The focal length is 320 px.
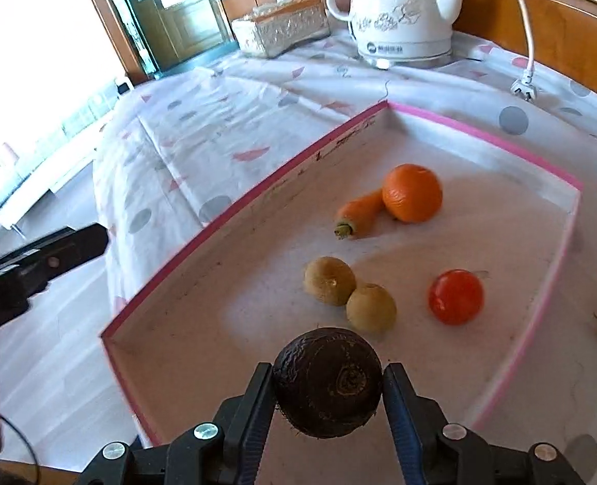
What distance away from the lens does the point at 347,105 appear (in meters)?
0.337

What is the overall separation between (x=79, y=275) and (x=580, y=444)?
159.0cm

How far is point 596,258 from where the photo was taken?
6.08 inches

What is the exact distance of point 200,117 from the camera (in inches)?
17.23

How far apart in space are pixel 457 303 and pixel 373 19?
16.09 inches

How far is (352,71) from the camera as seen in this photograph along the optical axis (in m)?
0.389

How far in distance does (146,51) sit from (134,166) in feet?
13.816

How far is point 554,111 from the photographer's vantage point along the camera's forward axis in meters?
0.268

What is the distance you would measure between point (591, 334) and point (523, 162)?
136 millimetres

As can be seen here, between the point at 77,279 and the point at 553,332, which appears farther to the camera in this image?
the point at 77,279

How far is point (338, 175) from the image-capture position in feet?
0.821

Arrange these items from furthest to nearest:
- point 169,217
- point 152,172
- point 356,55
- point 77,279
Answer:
point 77,279 > point 356,55 > point 152,172 > point 169,217

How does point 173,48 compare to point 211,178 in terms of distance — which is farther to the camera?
point 173,48

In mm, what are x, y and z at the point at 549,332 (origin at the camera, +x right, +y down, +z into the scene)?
(145, 48, 136)

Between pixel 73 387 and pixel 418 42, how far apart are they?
1311mm

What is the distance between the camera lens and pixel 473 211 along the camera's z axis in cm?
19.8

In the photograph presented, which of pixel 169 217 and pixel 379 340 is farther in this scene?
pixel 169 217

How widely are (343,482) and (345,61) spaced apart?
522 mm

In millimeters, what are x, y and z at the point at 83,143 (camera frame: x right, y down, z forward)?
(-1650, -813, 1943)

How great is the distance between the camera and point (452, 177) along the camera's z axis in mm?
223

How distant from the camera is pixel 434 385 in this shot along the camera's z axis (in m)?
0.135

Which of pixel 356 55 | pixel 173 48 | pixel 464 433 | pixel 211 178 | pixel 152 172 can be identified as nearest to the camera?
pixel 464 433

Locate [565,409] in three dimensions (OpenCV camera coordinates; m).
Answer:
(0.142, 0.085, 0.106)
